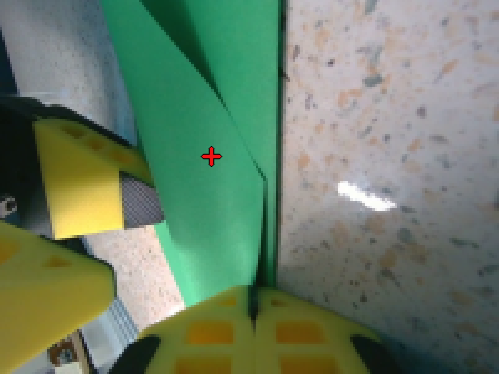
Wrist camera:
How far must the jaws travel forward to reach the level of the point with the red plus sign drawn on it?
16 mm
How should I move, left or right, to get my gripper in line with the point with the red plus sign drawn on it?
left
